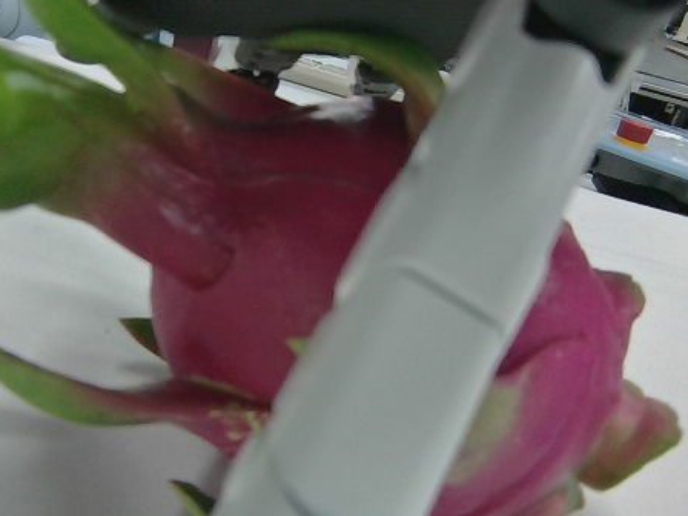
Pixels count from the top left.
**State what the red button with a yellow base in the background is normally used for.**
A button like that is normally used to stop a machine quickly in an emergency.

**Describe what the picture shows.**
A close-up shows a pink dragon fruit with green-tipped scales on a white surface, partly hidden by a pale grey gripper finger, with equipment in the background.

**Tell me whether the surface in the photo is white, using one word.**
Yes

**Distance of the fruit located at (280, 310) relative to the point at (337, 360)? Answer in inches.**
Roughly 2.0 inches in a straight line.

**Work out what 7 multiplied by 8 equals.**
7 multiplied by 8 equals 56.

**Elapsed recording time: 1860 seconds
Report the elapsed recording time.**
The elapsed recording time is 1860 seconds.

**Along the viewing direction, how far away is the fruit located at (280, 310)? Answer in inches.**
I'd say 4.8 inches.

